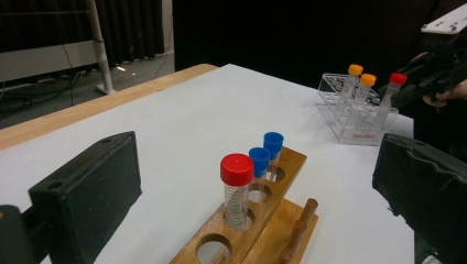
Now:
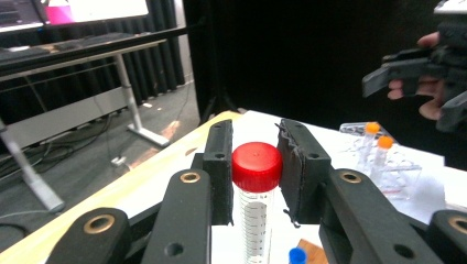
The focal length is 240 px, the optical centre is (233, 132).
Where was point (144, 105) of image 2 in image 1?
[118, 68]
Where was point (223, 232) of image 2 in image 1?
[189, 156]
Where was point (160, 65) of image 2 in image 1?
[139, 27]
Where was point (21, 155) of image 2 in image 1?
out of view
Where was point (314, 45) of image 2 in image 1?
[301, 18]
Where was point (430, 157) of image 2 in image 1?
[401, 118]
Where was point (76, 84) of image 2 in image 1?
[40, 30]
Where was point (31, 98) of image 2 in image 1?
out of view
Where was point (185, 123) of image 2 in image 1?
hidden
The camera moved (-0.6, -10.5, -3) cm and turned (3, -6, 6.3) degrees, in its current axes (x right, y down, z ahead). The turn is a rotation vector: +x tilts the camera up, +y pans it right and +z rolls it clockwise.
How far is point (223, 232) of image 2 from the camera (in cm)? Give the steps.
Same point in image 1: (189, 156)
Lens distortion: small
Without the rotation = (189, 156) rotated by (-3, 6, -6.3) degrees = (218, 172)
Parallax in y = 172 - 232 = -60 px
Pixels from centre = 172 - 132 = 40 px
Depth = (focal length * move down - pixels from centre * move ahead) / parallax = (240 * (-10.5) - 40 * (-3)) / (-60) = (-2520 - (-120)) / (-60) = -2400 / (-60) = 40.0 cm
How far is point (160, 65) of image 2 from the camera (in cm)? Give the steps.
Same point in image 1: (139, 27)
Lens distortion: small
Without the rotation = (139, 27) rotated by (-3, 6, -6.3) degrees = (159, 54)
Parallax in y = 54 - 65 = -11 px
Pixels from centre = 54 - 132 = -78 px
Depth = (focal length * move down - pixels from centre * move ahead) / parallax = (240 * (-10.5) - (-78) * (-3)) / (-11) = (-2520 - 234) / (-11) = -2754 / (-11) = 250.4 cm
